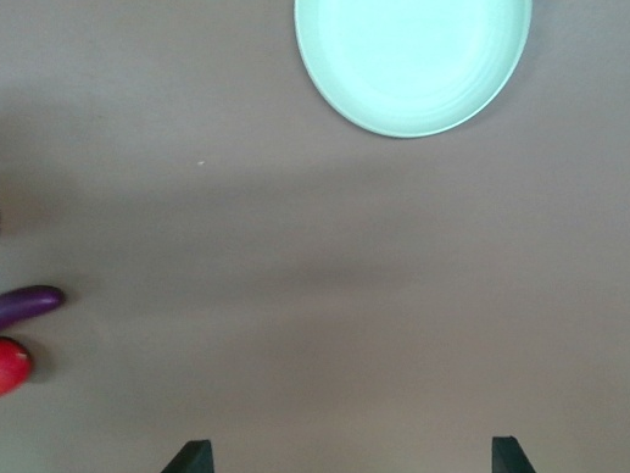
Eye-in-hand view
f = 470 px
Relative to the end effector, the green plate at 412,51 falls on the right.
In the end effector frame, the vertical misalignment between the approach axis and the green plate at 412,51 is 25 centimetres up.
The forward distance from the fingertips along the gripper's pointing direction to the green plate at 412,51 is 35 centimetres.
